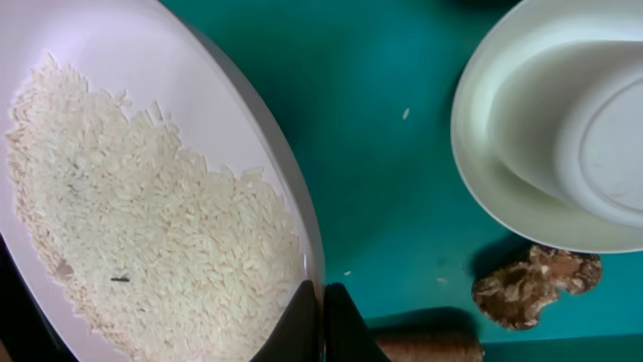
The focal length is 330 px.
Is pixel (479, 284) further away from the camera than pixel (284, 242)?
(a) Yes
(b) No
(a) Yes

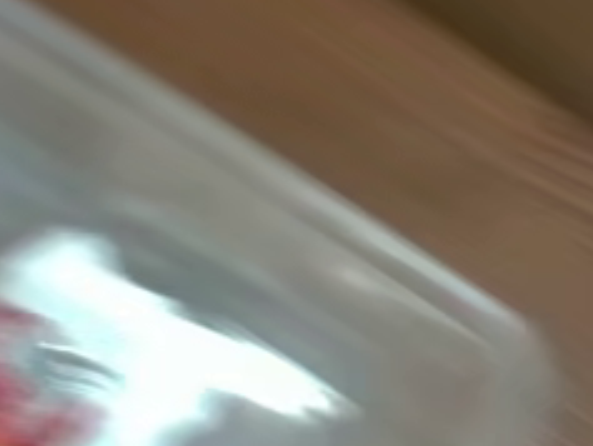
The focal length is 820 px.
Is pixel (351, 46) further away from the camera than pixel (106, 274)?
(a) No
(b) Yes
(b) Yes

